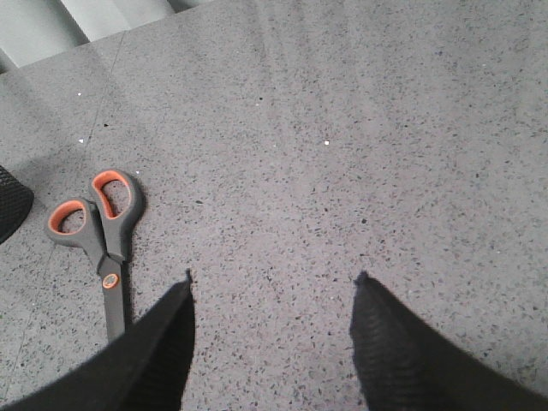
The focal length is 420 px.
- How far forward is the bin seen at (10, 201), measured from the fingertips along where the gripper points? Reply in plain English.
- In the pointing direction, the distance still to close between the jaws and the bin seen at (10, 201) is 24.7 centimeters.
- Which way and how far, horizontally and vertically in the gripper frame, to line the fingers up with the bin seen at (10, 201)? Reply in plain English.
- The in-plane displacement from the gripper axis to the bin seen at (10, 201) amounts to 22.8 centimeters to the left and 6.2 centimeters down.
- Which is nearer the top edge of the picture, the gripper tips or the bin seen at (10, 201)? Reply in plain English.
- The bin seen at (10, 201) is closer to the top edge than the gripper tips.
